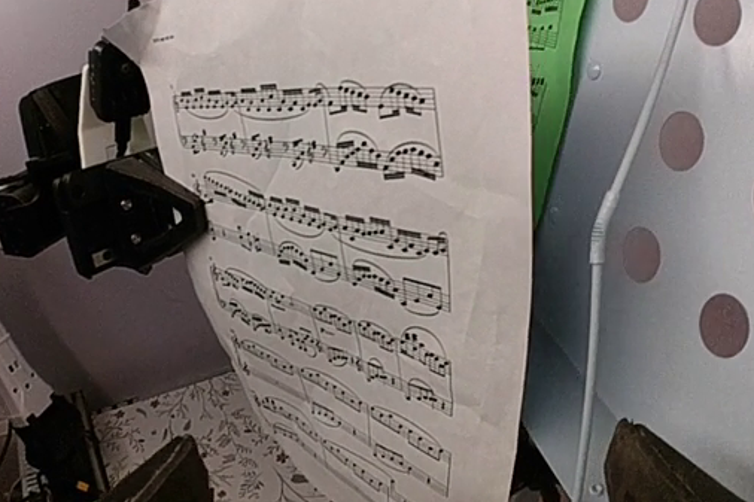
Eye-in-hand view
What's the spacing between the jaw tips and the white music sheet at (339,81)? 0.107 m in a straight line.
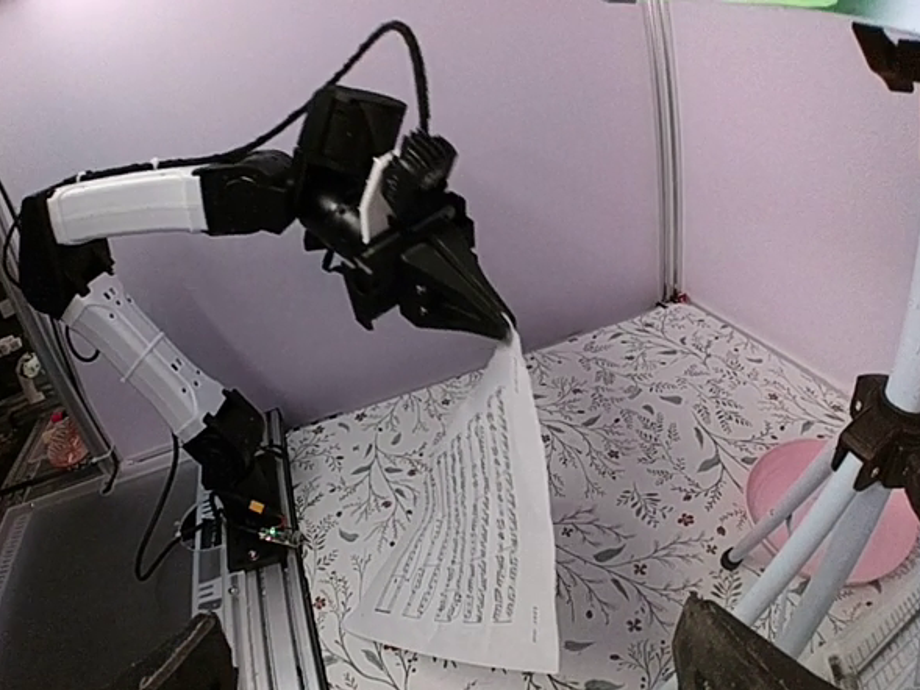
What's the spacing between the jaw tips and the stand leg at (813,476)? 0.259 m in a straight line.
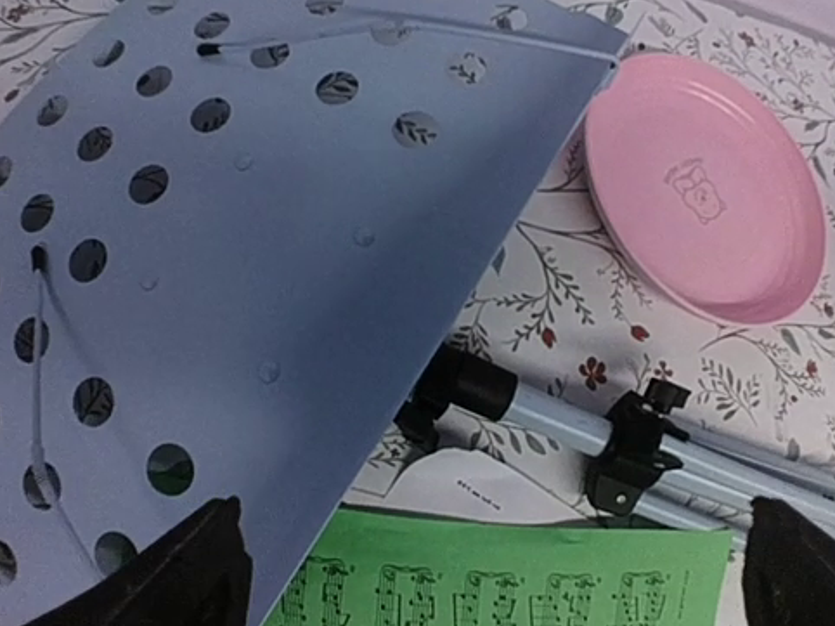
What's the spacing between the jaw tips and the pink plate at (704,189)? 0.330 m in a straight line.
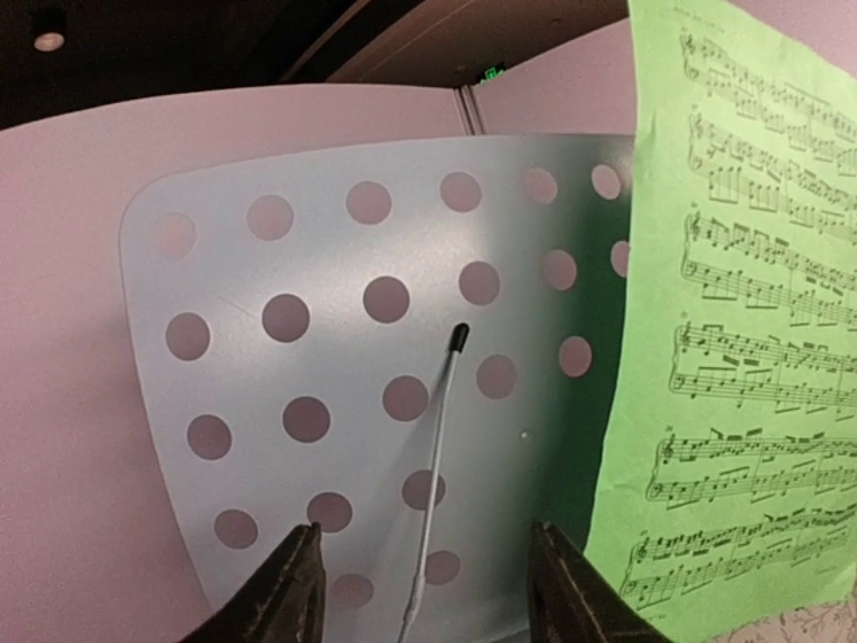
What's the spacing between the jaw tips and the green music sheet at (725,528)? 0.136 m in a straight line.
